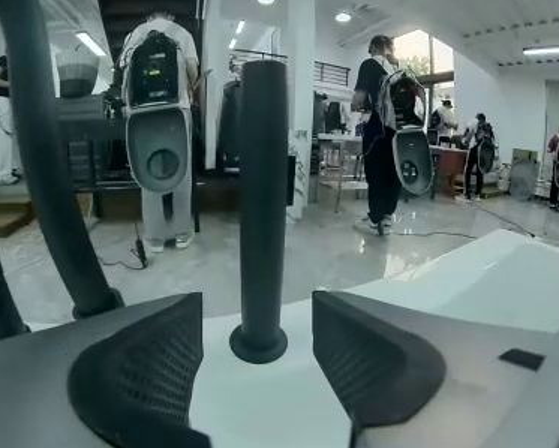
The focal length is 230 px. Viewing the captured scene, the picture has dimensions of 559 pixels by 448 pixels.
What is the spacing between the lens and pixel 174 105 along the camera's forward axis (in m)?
1.400

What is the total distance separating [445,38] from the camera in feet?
13.094

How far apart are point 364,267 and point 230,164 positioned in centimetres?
244.9

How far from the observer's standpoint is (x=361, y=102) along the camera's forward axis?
2.243 metres

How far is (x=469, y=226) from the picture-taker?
3.077 meters

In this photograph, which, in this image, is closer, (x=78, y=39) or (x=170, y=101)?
(x=170, y=101)

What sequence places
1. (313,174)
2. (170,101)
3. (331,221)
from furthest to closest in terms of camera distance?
(313,174)
(331,221)
(170,101)

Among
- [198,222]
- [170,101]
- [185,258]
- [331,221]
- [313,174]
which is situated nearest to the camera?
[170,101]

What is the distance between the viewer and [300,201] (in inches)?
114.14

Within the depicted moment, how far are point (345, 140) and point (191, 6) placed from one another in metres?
3.741

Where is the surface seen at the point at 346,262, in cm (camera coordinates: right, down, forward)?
(63.3, 37.5, 213.5)

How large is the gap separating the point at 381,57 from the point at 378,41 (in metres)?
0.302

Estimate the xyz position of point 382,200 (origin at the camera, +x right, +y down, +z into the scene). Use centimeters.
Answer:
(123.6, -25.9, 259.8)

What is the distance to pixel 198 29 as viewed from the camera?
320.0cm

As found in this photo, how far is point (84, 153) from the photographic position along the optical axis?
222.8cm

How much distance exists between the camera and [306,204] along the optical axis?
3.769 m

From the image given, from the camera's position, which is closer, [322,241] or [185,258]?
[185,258]

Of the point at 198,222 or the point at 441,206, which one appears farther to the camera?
the point at 441,206

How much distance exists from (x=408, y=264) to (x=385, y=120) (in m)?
1.478

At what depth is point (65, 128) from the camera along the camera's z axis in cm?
153.8

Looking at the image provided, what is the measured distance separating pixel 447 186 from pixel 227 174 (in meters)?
5.577

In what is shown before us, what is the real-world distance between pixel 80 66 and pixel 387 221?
4395mm

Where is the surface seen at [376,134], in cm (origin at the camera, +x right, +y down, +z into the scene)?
(109.5, -96.1, 228.5)
